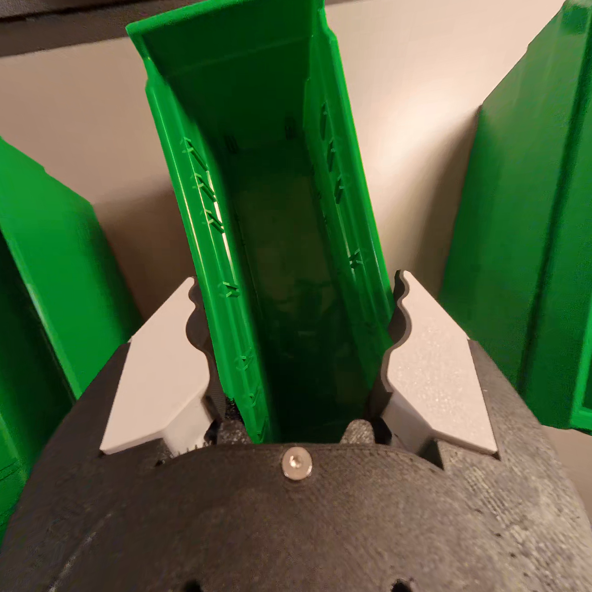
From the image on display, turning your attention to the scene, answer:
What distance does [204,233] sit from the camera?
0.141m

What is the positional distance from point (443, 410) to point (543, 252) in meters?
0.140

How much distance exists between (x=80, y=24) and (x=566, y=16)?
0.385m

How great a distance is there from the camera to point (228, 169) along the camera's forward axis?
0.730ft

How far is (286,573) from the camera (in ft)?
0.124

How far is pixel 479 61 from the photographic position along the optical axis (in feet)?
0.823

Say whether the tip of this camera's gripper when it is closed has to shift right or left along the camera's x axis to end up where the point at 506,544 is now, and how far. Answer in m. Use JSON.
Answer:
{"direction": "right", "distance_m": 0.034}

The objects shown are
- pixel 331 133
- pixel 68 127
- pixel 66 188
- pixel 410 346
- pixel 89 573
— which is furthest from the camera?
pixel 68 127

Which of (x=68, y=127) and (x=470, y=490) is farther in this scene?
(x=68, y=127)

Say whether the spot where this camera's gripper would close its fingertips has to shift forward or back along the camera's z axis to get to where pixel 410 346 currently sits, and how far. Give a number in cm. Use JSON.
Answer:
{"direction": "back", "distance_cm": 7.0}

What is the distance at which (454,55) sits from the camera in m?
0.249

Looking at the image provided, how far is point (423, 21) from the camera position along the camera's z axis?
248 millimetres

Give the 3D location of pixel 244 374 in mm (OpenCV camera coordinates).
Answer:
(-31, 47, 147)

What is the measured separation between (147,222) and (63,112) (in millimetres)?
121

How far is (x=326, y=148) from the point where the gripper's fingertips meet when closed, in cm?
8.9

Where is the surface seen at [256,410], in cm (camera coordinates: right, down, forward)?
(-2.5, 7.2, 15.6)

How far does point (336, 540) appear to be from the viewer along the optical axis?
0.041 m

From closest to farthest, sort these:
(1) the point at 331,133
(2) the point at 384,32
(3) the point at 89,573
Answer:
(3) the point at 89,573
(1) the point at 331,133
(2) the point at 384,32

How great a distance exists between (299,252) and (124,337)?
0.499 ft

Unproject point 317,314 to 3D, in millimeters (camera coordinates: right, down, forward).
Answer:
(19, 17, 223)

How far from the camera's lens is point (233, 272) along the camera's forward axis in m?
0.176

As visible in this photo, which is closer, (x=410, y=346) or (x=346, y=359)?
(x=410, y=346)

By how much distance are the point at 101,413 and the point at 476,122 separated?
1.181 ft

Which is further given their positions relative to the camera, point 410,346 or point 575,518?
point 410,346

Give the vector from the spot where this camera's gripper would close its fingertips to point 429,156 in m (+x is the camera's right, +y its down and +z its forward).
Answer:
(0.132, -0.122, 0.093)

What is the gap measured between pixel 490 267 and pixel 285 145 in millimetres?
195

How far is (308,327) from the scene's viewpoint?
224 millimetres
